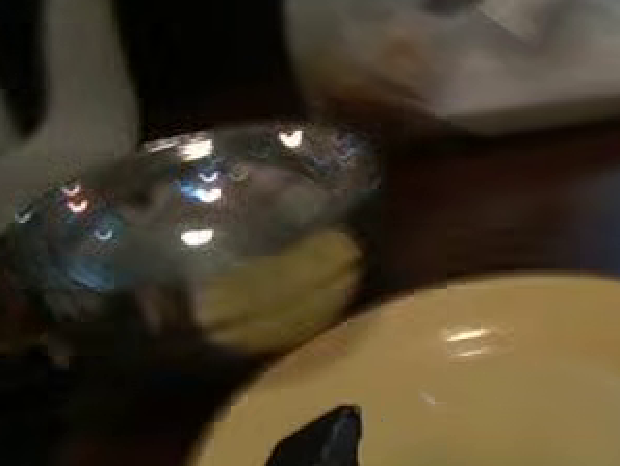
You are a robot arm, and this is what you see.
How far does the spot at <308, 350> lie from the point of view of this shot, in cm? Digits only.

36.7

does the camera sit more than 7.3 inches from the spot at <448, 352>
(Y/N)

Y.

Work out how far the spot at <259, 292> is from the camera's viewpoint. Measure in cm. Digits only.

34.7

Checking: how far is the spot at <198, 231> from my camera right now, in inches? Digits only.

16.4

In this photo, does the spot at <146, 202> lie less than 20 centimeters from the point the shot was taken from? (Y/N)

N.

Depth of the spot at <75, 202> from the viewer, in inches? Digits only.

17.2

